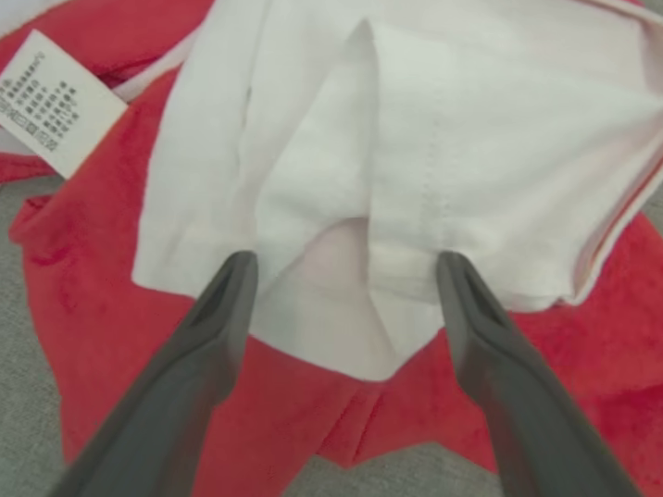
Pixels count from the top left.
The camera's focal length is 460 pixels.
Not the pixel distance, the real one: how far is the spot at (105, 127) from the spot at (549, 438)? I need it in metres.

Roughly 0.119 metres in a straight line.

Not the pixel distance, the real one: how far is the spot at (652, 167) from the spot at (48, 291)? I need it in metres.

Roughly 0.162 metres in a straight line.

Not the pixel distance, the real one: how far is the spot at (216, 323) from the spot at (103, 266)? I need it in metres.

Roughly 0.057 metres in a straight line.

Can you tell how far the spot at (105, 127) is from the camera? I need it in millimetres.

Estimated at 115 millimetres.

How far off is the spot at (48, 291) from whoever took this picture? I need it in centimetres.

About 12.6 centimetres from the camera.

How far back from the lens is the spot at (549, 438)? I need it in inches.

That's 2.6 inches.

